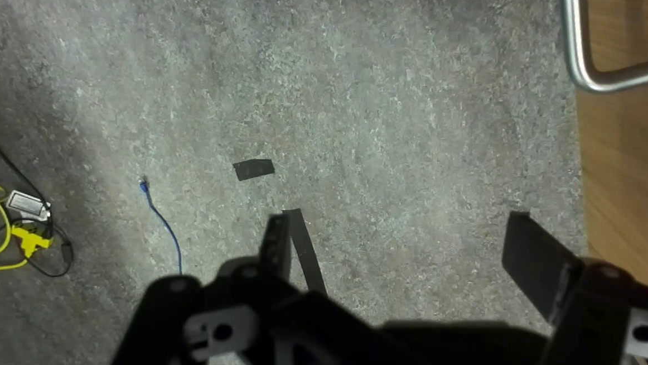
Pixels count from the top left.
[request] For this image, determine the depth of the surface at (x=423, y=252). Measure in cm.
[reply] 107.0 cm from the camera.
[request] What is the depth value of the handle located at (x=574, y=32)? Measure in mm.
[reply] 141 mm.
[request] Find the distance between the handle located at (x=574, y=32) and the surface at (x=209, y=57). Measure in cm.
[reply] It's about 86.7 cm.
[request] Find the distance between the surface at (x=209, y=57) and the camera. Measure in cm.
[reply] It's 90.5 cm away.
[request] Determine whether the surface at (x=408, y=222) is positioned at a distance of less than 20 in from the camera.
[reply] No.
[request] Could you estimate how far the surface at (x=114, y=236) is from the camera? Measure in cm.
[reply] Roughly 114.7 cm.
